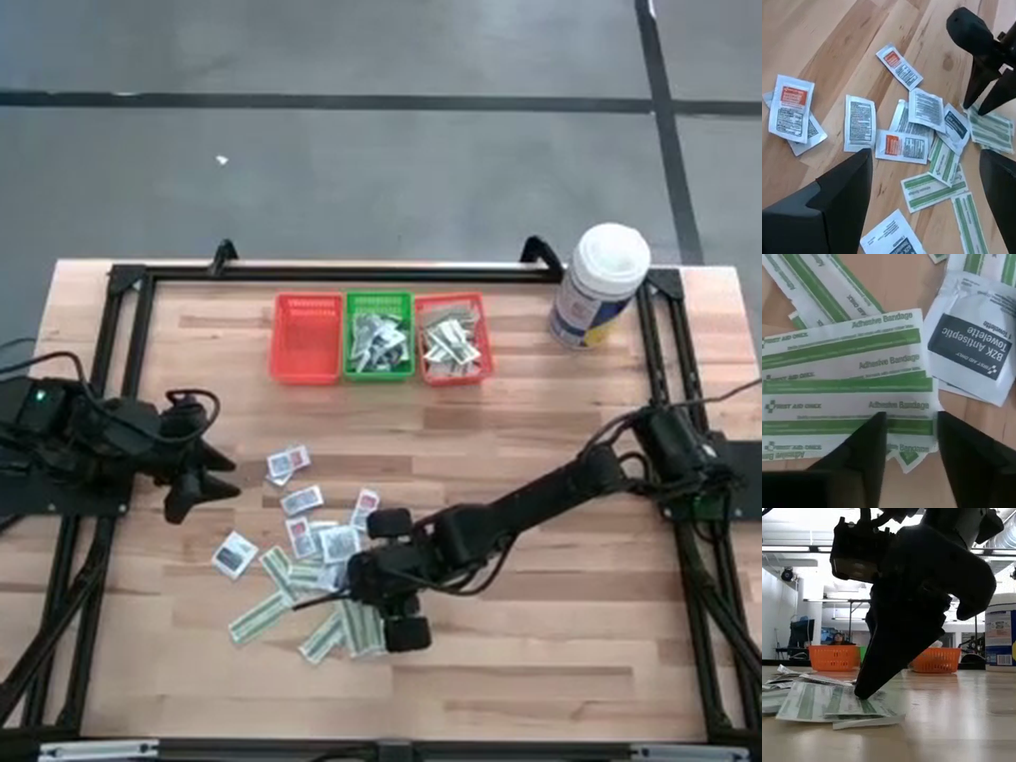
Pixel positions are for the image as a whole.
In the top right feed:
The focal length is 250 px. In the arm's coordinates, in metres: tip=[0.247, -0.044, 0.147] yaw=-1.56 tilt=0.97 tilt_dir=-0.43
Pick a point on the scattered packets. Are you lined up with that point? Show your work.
Scattered packets: at (889, 133)
Spot straight below the gripper: (833, 206)
Gap right in the picture ≈ 0.050 m
Gap up in the picture ≈ 0.081 m
Picture right, in the arm's axes = (cos(yaw), sin(yaw)) = (cos(-1.56), sin(-1.56)) = (0.011, -1.000)
Picture up, in the arm's axes = (-sin(yaw), cos(yaw)) = (1.000, 0.011)
Move = gap right × picture right + gap up × picture up = 0.050 × (0.011, -1.000) + 0.081 × (1.000, 0.011) = (0.082, -0.049) m
Target = tip + move = (0.247, -0.044) + (0.082, -0.049) = (0.329, -0.093) m
Distance to move = √(0.082² + (-0.049)²) = 0.096 m
Lined up (within 0.02 m)? 0.096 ≥ 0.02, so no
